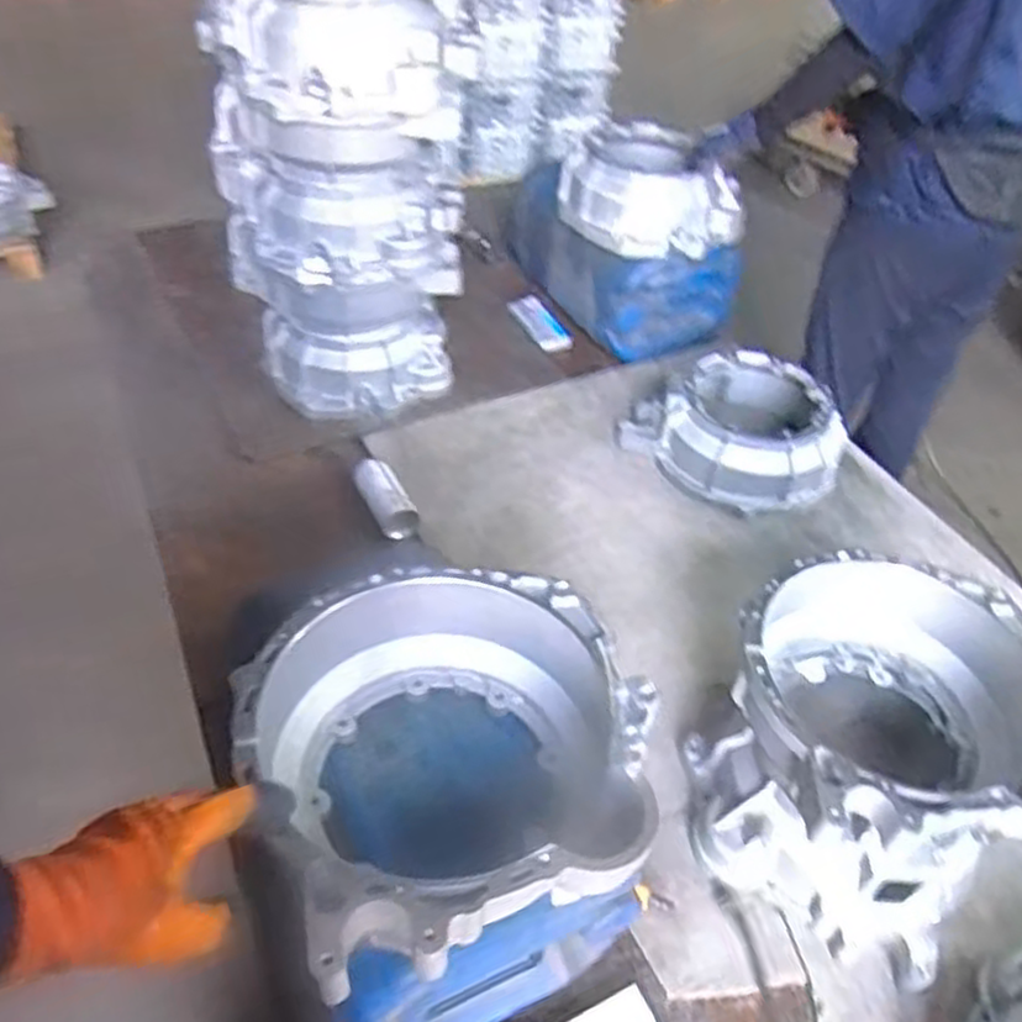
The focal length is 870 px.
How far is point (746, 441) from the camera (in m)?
1.354
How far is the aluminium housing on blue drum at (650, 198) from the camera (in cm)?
158.5
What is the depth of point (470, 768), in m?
0.656
